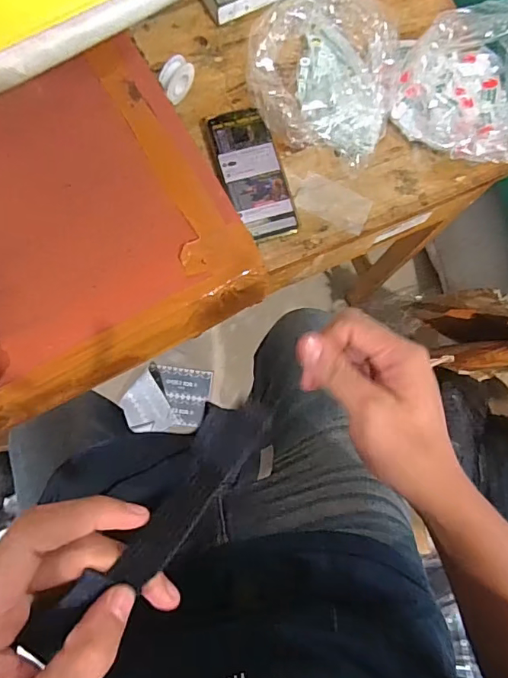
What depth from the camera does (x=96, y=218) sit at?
456mm

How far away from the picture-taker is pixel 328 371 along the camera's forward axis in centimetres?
31.7

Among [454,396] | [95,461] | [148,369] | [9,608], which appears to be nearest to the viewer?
[9,608]

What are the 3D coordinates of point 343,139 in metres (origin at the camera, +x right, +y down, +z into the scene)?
(0.110, -0.241, 0.607)

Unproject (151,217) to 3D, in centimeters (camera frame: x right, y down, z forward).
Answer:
(-9.4, -11.0, 45.7)

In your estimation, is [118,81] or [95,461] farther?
[118,81]

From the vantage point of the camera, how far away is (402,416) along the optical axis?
30.1cm

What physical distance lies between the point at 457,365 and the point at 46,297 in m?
0.71

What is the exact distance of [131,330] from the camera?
429 mm

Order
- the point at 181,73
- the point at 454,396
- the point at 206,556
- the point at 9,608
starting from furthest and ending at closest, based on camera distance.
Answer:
the point at 454,396
the point at 181,73
the point at 206,556
the point at 9,608

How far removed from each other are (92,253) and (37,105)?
14.5 cm

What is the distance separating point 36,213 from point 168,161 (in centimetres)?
12.8

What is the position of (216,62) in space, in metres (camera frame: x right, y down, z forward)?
(-0.047, -0.345, 0.636)

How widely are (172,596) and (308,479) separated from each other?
29.8 cm

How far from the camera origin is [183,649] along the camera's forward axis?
0.35 m

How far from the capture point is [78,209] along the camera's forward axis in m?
0.46

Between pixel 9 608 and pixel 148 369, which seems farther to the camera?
pixel 148 369

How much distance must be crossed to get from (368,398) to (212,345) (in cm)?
101.0

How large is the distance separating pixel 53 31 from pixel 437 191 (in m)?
0.53

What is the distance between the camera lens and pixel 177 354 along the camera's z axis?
1.28 meters

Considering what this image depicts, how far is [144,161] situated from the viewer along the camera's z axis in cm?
46.5

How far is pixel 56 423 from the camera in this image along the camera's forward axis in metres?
0.63

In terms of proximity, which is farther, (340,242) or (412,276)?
(412,276)
